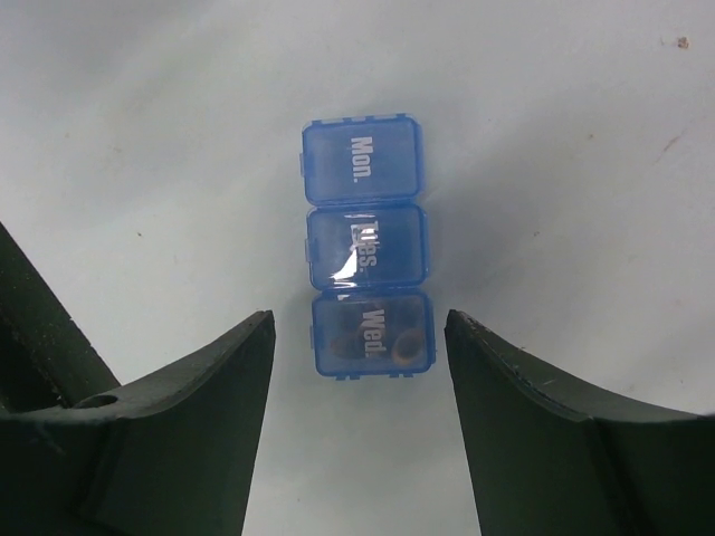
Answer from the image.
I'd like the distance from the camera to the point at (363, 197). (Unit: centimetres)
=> roughly 14.6 cm
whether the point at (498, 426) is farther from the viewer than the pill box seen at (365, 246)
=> no
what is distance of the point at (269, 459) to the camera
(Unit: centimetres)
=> roughly 16.9 cm
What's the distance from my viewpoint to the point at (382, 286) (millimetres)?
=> roughly 146 mm
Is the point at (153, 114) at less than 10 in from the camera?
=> yes
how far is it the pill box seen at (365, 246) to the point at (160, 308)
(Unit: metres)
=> roughly 0.089 m
